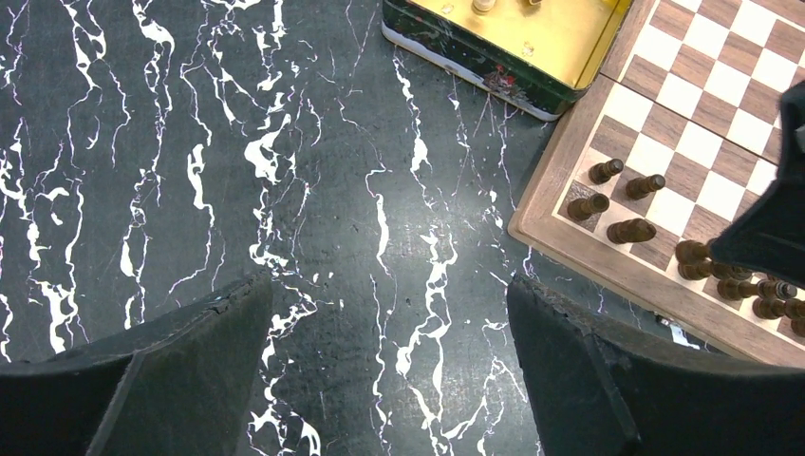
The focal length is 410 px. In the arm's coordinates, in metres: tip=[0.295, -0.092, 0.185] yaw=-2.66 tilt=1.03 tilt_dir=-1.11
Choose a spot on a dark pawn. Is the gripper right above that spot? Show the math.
Dark pawn: at (644, 185)
Where the gripper would land: (380, 288)
Offset right in the picture ~ 0.187 m
Offset up in the picture ~ 0.074 m
Picture right, in the arm's axes = (cos(yaw), sin(yaw)) = (cos(-2.66), sin(-2.66)) = (-0.886, -0.463)
Picture up, in the arm's axes = (-sin(yaw), cos(yaw)) = (0.463, -0.886)
Move = offset right * picture right + offset up * picture up = 0.187 * (-0.886, -0.463) + 0.074 * (0.463, -0.886) = (-0.131, -0.152) m
Goal = tip + move = (0.295, -0.092) + (-0.131, -0.152) = (0.164, -0.244) m
Distance to move = sqrt((-0.131)**2 + (-0.152)**2) = 0.201 m
Lined up (within 0.02 m)? 0.201 >= 0.02, so no
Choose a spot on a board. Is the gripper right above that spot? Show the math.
Board: at (632, 123)
Where the gripper would land: (380, 288)
Offset right in the picture ~ 0.193 m
Offset up in the picture ~ 0.127 m
Picture right, in the arm's axes = (cos(yaw), sin(yaw)) = (cos(-2.66), sin(-2.66)) = (-0.886, -0.463)
Picture up, in the arm's axes = (-sin(yaw), cos(yaw)) = (0.463, -0.886)
Move = offset right * picture right + offset up * picture up = 0.193 * (-0.886, -0.463) + 0.127 * (0.463, -0.886) = (-0.112, -0.202) m
Goal = tip + move = (0.295, -0.092) + (-0.112, -0.202) = (0.183, -0.294) m
Distance to move = sqrt((-0.112)**2 + (-0.202)**2) = 0.231 m
Lined up (within 0.02 m)? 0.231 >= 0.02, so no
